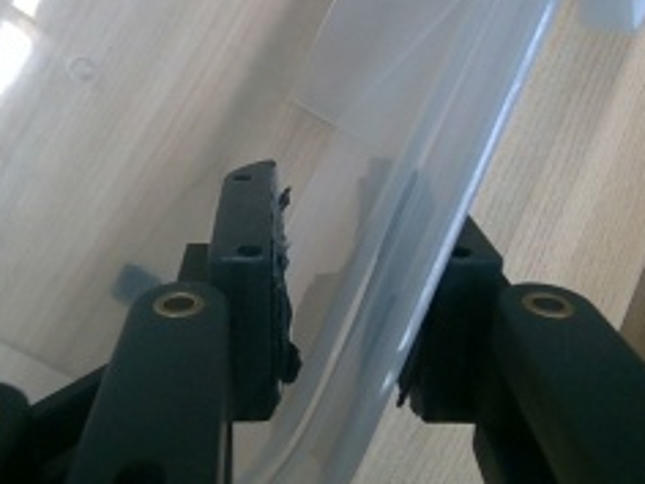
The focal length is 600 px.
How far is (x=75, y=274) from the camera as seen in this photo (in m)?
0.152

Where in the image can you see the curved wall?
(389, 168)

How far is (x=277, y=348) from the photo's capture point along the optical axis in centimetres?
8.6

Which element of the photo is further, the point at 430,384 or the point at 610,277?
the point at 610,277

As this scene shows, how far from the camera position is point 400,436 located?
0.166 meters

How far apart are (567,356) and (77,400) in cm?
5.7

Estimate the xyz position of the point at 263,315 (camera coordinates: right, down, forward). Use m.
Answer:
(-0.008, 0.010, 0.083)

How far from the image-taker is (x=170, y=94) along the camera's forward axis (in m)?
0.160

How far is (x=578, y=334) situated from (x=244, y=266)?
4.3 cm

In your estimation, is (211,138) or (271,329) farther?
(211,138)

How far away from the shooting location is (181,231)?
0.158 metres

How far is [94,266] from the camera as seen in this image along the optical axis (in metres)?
0.153

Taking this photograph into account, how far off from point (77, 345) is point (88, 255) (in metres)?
0.024

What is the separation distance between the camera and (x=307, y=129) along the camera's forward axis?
0.548 ft

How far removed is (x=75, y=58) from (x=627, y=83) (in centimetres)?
16.5

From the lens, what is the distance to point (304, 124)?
0.167m

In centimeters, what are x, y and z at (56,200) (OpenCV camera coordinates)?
(-7.1, -1.1, 15.2)

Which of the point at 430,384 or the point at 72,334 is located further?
the point at 72,334
